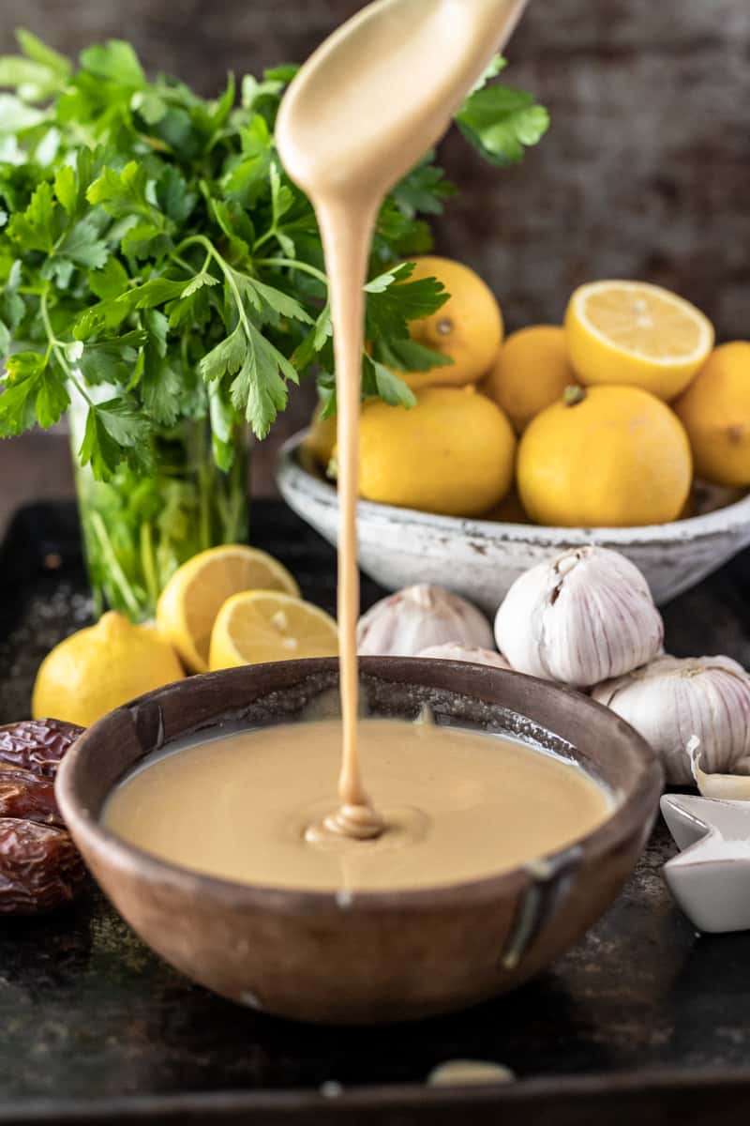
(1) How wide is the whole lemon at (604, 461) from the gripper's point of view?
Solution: about 6.6 cm
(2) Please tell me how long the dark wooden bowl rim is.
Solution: about 16.1 cm
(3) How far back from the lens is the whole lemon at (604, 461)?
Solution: about 77.0 cm
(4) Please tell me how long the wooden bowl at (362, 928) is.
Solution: about 14.9 cm
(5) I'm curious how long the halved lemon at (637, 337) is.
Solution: about 5.9 cm
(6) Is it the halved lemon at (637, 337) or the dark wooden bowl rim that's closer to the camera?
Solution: the dark wooden bowl rim
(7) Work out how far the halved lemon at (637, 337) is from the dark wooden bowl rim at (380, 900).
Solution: about 36.0 cm
